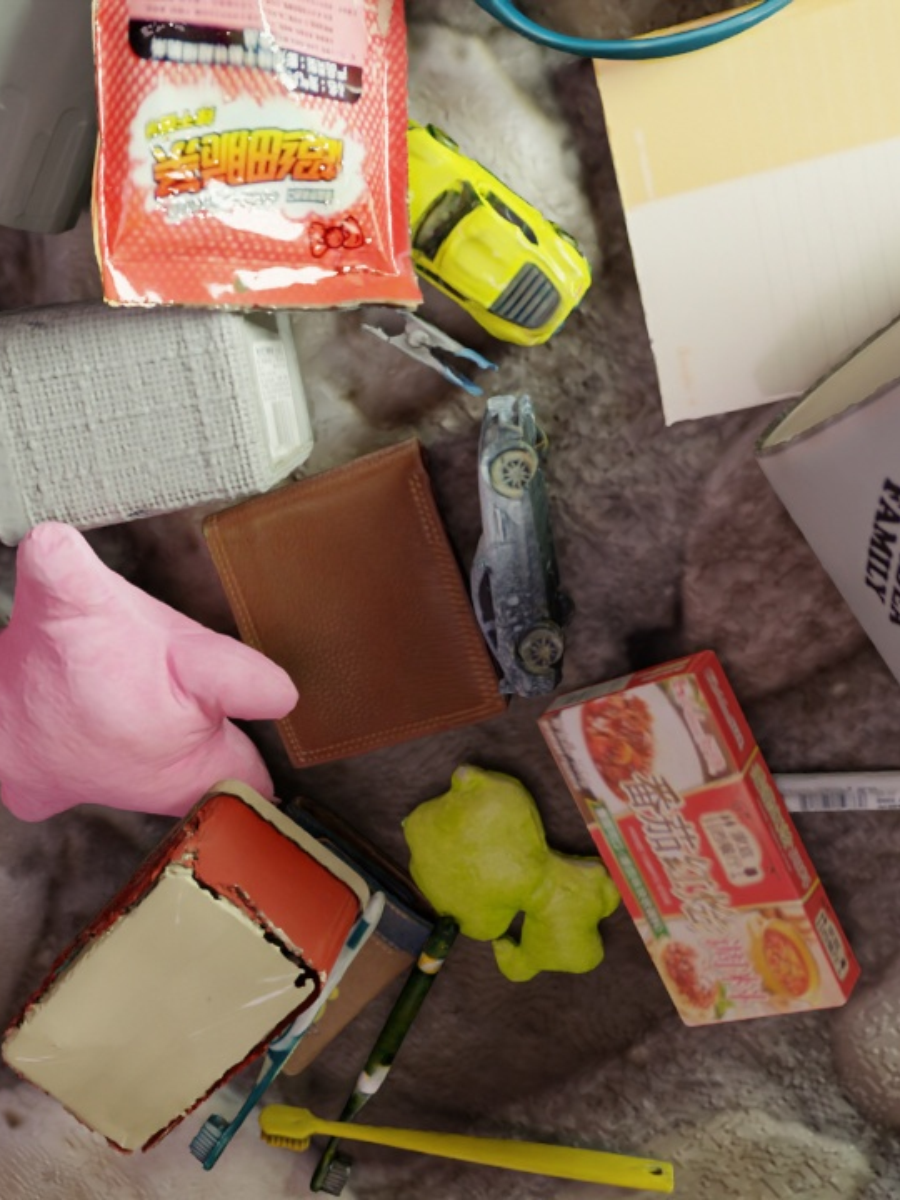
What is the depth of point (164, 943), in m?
0.612
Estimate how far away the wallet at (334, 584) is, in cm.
64.6
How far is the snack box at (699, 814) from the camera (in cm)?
62.8
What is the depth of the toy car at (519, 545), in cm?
60.7
